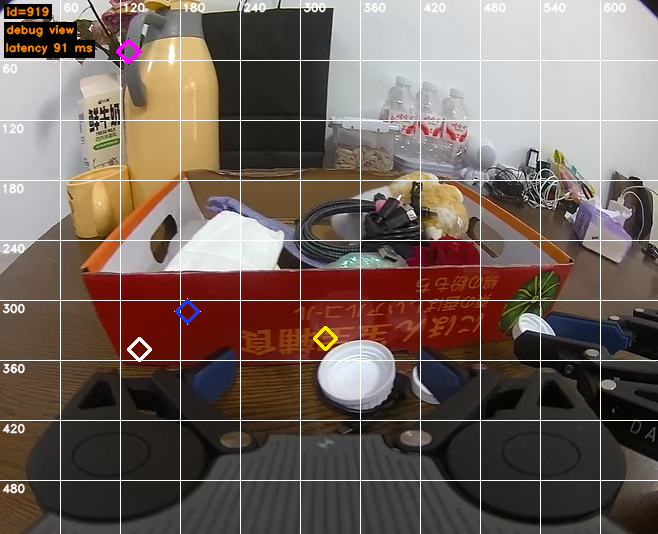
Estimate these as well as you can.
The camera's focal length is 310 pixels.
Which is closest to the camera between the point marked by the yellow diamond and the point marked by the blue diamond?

The point marked by the blue diamond.

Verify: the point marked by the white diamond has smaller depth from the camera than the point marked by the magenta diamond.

Yes.

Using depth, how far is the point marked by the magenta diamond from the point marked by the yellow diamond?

~0.370 meters.

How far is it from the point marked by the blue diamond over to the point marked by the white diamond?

~0.050 meters.

